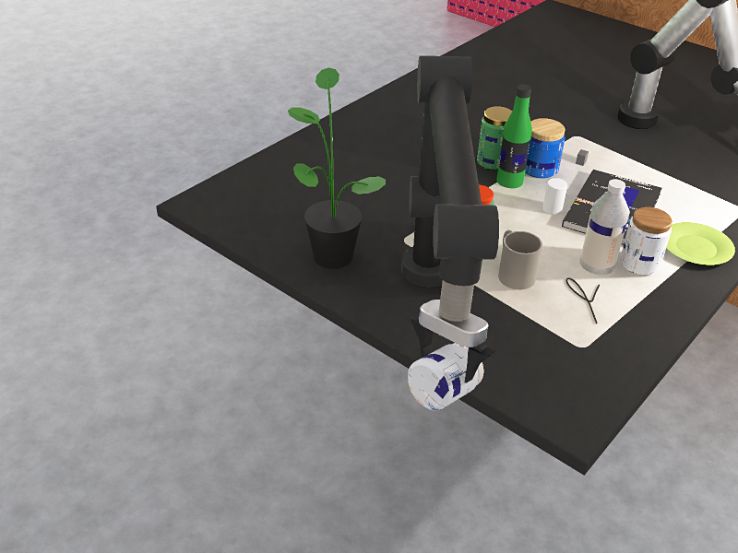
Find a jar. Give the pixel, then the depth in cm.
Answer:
(492, 136), 188.6 cm

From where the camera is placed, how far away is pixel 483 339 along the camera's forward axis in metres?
1.216

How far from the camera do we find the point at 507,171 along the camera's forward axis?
1863 mm

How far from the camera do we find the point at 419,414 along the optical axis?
8.040 ft

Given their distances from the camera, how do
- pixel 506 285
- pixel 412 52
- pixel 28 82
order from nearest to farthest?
1. pixel 506 285
2. pixel 28 82
3. pixel 412 52

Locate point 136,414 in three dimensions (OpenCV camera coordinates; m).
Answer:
(-0.668, 0.396, 2.425)

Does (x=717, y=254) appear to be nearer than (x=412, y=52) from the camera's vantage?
Yes

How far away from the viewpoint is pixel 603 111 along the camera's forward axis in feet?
7.133

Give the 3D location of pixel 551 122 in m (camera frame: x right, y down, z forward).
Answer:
(0.409, -0.347, 1.899)

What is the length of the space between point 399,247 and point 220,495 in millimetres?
929

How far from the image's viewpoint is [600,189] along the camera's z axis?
186.3 cm

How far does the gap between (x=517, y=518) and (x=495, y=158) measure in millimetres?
938

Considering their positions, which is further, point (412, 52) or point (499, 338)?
point (412, 52)

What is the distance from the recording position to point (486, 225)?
3.733ft

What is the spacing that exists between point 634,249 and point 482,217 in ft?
1.979

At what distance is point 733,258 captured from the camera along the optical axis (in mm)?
1707

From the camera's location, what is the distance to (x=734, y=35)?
1.898 m

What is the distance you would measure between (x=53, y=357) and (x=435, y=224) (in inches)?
70.93

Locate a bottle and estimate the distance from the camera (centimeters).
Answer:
(605, 230), 159.1 centimeters
